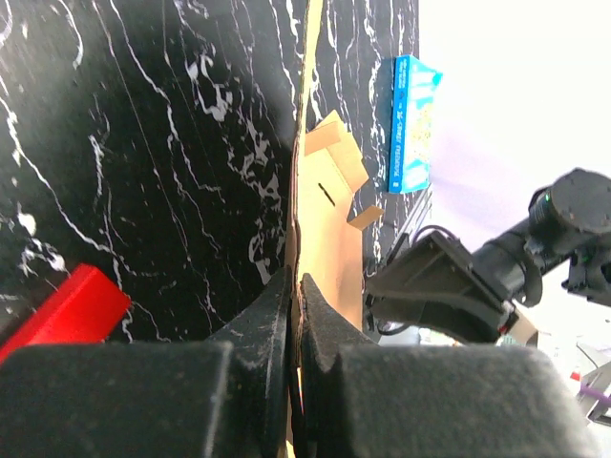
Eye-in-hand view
**Question:** need distance point x=589, y=296 to point x=431, y=399
In centimeters, please. No need to be exact. Number only.
**Answer:** 40

**Question:** what is distance between point x=501, y=35 and point x=209, y=108
In centimeters, please. No need to be exact. Number only.
**Answer:** 60

**Question:** Tell me by how much point x=501, y=35 is farther from the camera than point x=589, y=296. In centimeters, please. No need to be exact. Number only.
**Answer:** 28

**Question:** How far does the camera sit from point x=431, y=399? In centimeters, please. No need to be exact. Number only.
**Answer:** 3

**Question:** Point x=209, y=108 — depth? In centimeters, please. No need to be exact. Number only.
**Answer:** 24

**Question:** Find the distance between point x=399, y=237 and the camera. In centimeters, please. No need to be exact. Number only.
**Answer:** 67

